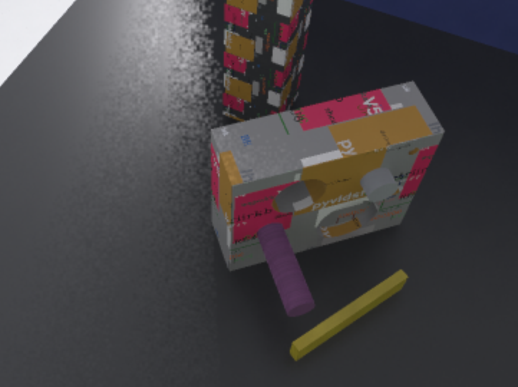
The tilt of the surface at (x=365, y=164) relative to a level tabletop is 90°.
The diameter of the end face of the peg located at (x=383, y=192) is 0.023 m.
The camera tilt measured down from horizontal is 58°.
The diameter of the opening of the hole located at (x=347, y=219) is 0.054 m.
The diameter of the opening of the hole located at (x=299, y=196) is 0.042 m.
